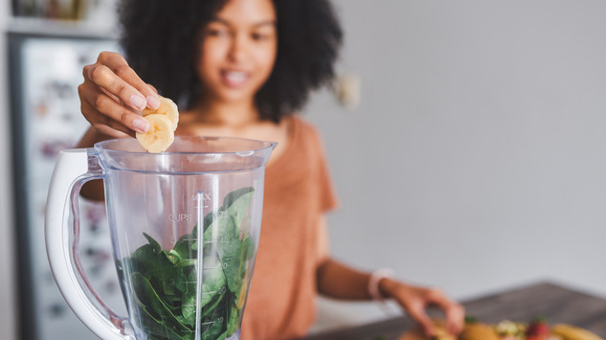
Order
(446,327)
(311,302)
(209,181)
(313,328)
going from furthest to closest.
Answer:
(313,328) > (311,302) > (446,327) > (209,181)

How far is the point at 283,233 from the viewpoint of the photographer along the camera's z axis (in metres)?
1.42

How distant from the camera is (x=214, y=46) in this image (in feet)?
3.63

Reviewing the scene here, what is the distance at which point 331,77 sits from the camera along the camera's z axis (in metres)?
1.44

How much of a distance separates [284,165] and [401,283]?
43 centimetres

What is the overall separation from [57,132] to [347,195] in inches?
60.4

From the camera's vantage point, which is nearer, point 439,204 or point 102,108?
point 102,108

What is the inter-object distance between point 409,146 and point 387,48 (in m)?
0.51

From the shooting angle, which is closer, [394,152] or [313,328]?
[313,328]

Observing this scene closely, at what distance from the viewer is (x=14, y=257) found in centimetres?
286

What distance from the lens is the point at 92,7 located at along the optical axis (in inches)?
114

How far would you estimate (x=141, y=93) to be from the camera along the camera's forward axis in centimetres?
46

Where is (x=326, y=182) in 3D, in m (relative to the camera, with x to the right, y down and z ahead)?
(0.07, 0.04, 1.57)

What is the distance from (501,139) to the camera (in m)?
2.34

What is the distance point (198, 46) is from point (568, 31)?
154 centimetres

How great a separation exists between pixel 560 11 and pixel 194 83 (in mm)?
1498

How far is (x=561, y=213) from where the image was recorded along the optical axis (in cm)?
213

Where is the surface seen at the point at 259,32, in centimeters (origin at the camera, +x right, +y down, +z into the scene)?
(-9, -28, 112)

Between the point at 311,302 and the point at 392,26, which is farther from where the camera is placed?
the point at 392,26

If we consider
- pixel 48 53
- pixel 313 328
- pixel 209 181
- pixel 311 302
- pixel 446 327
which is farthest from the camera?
pixel 48 53

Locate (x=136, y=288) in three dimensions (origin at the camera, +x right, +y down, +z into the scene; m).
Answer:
(-0.15, 0.10, 0.48)

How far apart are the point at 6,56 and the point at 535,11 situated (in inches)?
95.5

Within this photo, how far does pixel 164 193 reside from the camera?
0.47 m
